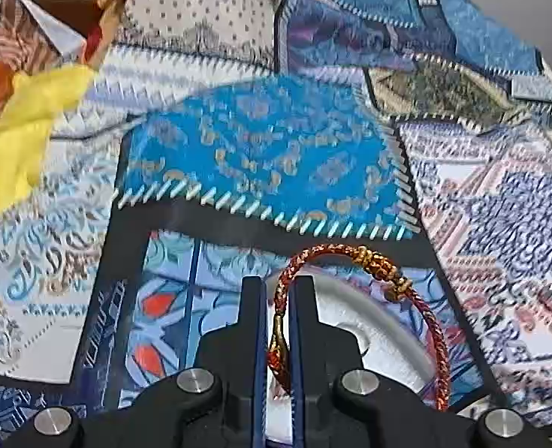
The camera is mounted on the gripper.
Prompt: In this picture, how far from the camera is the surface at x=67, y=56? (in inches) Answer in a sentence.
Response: Seen from the camera, the surface at x=67, y=56 lies at a depth of 31.5 in.

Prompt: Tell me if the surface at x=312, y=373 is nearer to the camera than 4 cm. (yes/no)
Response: No.

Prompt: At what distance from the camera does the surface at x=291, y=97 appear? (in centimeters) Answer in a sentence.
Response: Relative to the camera, the surface at x=291, y=97 sits at a depth of 44.3 cm.

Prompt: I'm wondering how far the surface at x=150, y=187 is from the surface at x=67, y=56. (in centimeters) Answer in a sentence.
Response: The direct distance between the surface at x=67, y=56 and the surface at x=150, y=187 works out to 67.5 cm.

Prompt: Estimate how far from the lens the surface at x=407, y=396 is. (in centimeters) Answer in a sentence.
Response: The distance between the lens and the surface at x=407, y=396 is 7.7 cm.

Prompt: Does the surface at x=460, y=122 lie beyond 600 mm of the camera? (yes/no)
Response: No.

